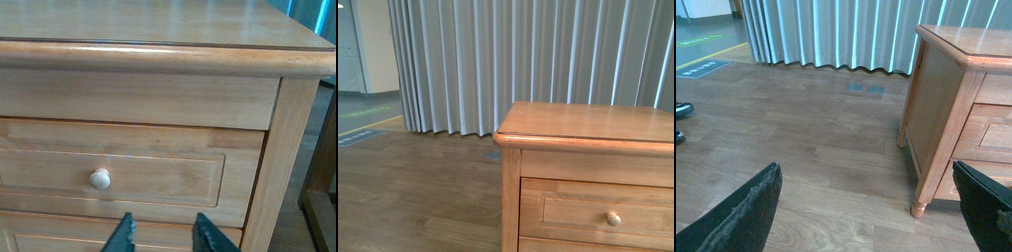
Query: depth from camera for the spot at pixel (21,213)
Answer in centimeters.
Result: Depth: 45.1 cm.
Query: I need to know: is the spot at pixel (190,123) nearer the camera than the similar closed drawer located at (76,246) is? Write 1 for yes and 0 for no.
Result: 1
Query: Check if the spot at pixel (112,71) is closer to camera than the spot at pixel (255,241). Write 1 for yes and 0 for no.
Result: 1
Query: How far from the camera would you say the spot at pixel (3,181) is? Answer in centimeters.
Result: Approximately 42.2 cm.
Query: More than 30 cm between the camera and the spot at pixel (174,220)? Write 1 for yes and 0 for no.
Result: 1
